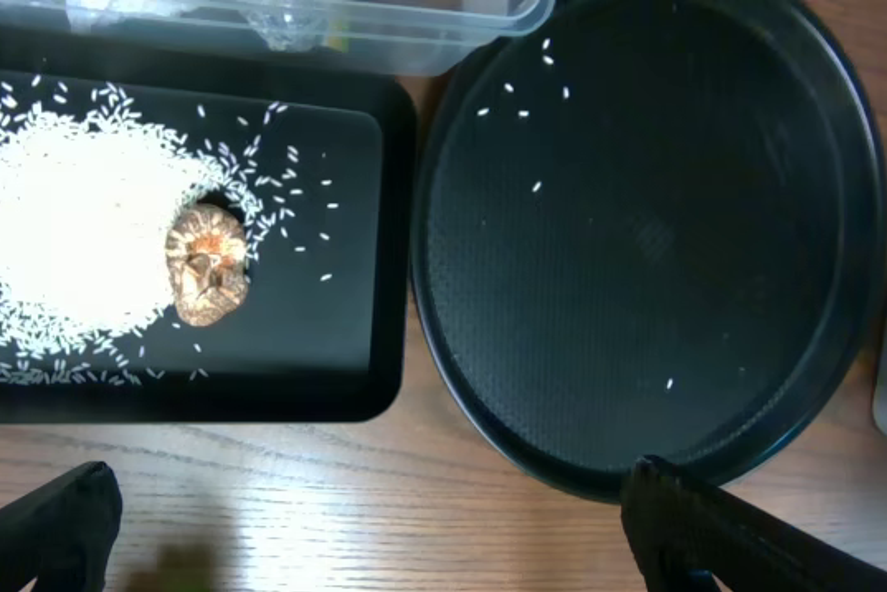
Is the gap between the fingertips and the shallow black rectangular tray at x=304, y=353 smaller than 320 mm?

Yes.

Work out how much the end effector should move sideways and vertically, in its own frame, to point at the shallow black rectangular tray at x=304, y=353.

Left: 41 mm / down: 100 mm.

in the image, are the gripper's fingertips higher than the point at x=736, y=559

Yes.

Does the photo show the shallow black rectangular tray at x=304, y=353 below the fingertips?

No.

